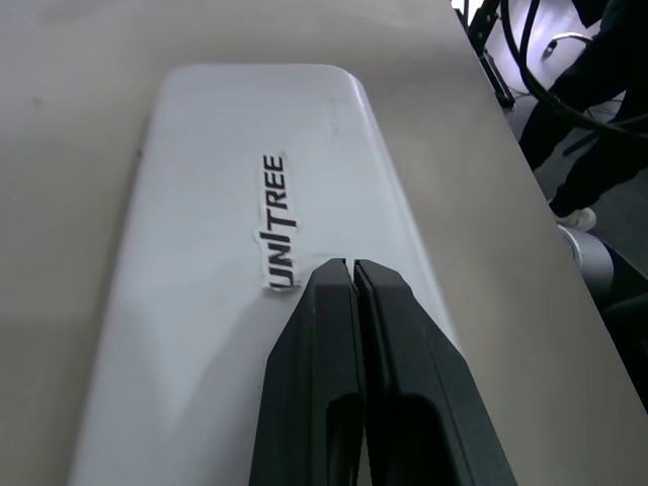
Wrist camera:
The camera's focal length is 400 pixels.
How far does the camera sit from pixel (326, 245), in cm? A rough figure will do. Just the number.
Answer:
11
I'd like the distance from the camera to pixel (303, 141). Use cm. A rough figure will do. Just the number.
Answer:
14
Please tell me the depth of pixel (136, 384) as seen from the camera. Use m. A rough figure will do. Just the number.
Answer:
0.09
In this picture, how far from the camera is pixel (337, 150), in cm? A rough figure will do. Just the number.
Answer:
14
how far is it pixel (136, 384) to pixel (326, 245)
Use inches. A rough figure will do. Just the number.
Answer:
2
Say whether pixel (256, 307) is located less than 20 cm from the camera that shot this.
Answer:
yes
